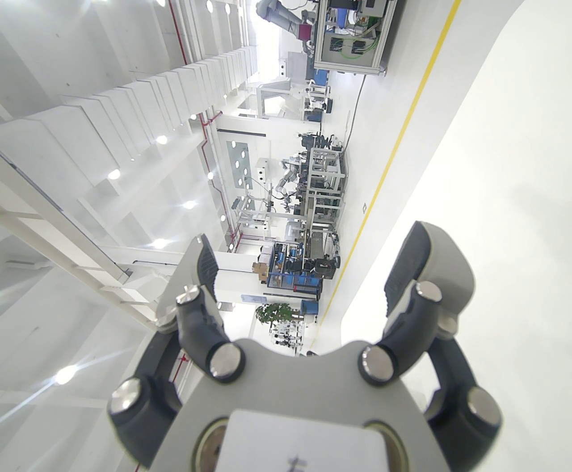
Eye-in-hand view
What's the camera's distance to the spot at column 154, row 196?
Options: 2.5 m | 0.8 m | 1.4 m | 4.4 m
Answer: 4.4 m
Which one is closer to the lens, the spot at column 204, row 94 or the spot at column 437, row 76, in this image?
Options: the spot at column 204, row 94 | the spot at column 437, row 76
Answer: the spot at column 437, row 76
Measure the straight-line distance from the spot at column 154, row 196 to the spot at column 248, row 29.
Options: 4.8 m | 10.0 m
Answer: 4.8 m
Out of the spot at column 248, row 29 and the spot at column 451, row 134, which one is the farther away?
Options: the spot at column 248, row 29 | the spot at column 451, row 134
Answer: the spot at column 248, row 29
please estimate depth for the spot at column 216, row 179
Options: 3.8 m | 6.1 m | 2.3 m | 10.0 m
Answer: 6.1 m
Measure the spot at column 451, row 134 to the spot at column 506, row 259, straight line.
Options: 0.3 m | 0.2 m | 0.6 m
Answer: 0.2 m
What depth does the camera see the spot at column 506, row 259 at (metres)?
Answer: 0.2 m
